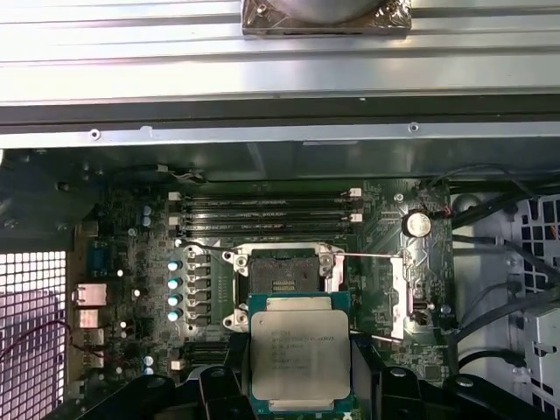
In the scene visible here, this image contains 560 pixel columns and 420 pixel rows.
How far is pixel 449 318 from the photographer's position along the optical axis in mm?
288

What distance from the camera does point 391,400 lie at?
0.10 meters

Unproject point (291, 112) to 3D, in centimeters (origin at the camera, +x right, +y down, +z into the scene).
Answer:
(0.6, -4.4, 14.9)

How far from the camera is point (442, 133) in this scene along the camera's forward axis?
148 mm

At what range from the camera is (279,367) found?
0.495 ft

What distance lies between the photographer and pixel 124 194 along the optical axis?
0.30 m

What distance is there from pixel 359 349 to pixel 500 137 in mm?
108

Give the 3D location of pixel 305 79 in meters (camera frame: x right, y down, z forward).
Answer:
(0.025, -0.122, 0.314)

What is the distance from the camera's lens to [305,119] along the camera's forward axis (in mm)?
149

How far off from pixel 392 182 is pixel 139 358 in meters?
0.26

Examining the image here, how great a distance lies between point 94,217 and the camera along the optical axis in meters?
0.28

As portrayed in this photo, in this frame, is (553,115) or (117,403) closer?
(117,403)

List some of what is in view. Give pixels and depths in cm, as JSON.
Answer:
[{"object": "cpu cover", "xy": [404, 293], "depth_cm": 24.0}]

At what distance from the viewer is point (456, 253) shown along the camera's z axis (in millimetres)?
306

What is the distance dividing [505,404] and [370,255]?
0.656 feet

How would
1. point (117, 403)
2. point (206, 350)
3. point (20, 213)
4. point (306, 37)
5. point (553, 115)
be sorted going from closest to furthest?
point (117, 403) → point (553, 115) → point (20, 213) → point (206, 350) → point (306, 37)

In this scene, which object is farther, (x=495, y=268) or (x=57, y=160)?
(x=495, y=268)

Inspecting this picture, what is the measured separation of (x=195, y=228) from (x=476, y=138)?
218mm
